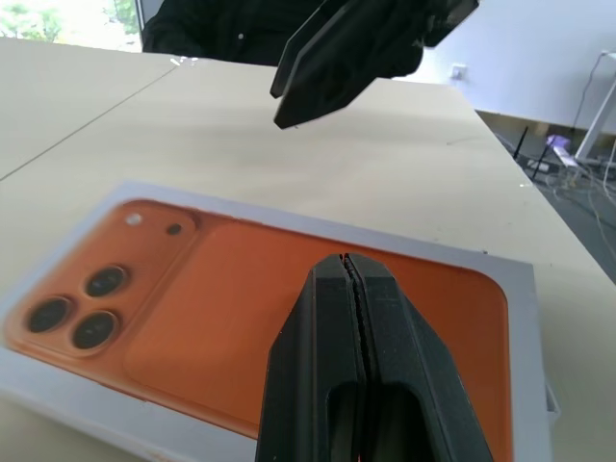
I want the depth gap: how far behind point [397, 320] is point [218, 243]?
8.8 cm
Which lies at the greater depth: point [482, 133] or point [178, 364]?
Point [482, 133]
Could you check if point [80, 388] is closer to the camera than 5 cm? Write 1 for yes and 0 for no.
0
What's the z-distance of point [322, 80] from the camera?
14.2 cm
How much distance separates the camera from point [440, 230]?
22.9 cm
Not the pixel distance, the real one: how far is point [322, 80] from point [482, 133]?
28.0 cm
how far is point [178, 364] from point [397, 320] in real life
8.1 cm
